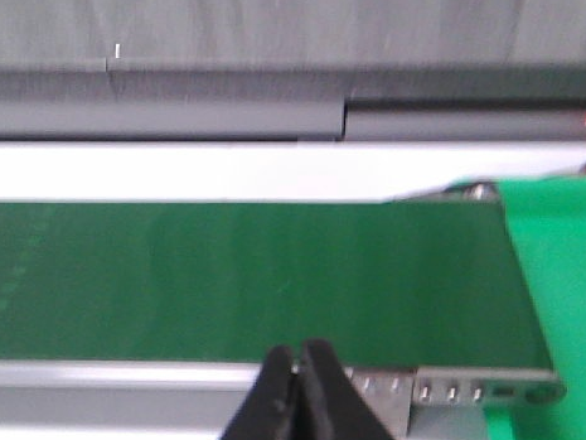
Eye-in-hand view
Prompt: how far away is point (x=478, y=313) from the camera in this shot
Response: Close to 37.0 cm.

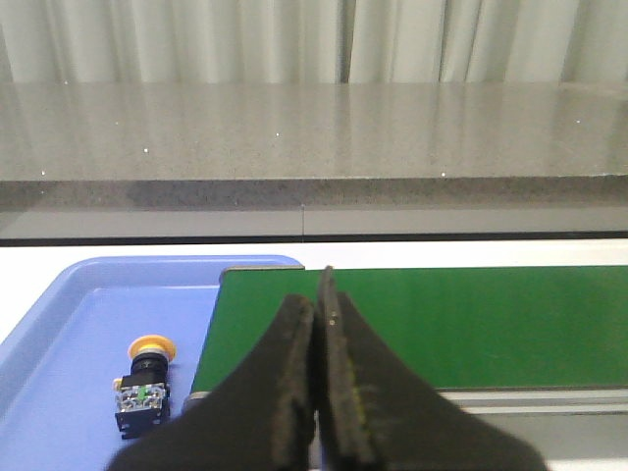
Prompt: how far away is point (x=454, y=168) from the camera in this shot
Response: Close to 62.6 cm.

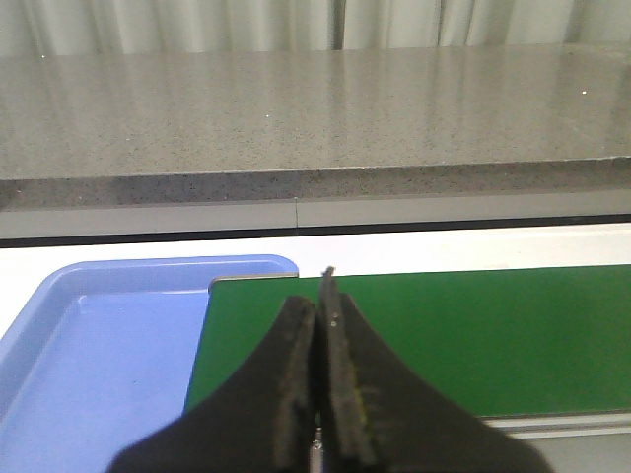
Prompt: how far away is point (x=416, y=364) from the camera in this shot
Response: Close to 34.6 cm.

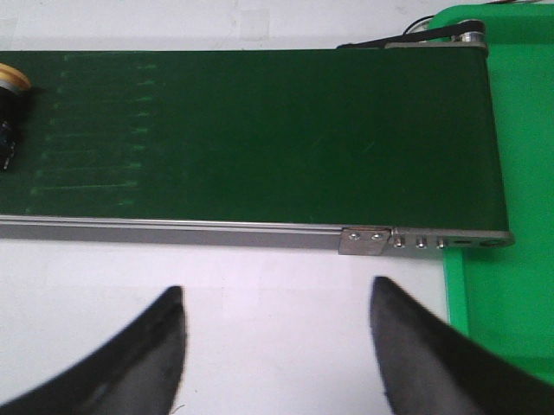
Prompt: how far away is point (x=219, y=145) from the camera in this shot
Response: Close to 32.4 cm.

